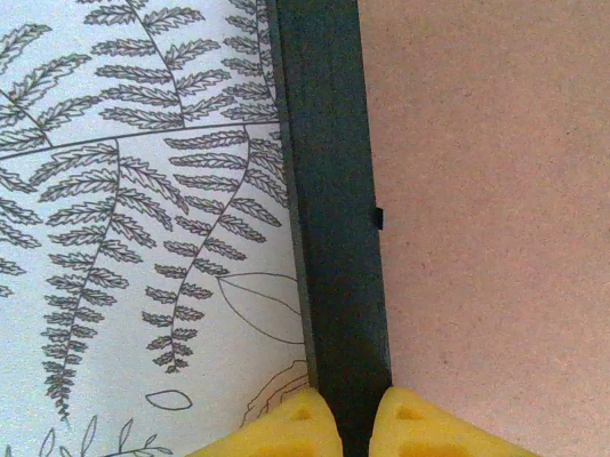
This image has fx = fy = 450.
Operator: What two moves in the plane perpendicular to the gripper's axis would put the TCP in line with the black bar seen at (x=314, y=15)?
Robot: Left: 0.8 centimeters; up: 7.6 centimeters
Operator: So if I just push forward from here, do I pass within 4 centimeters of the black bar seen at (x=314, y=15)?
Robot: No
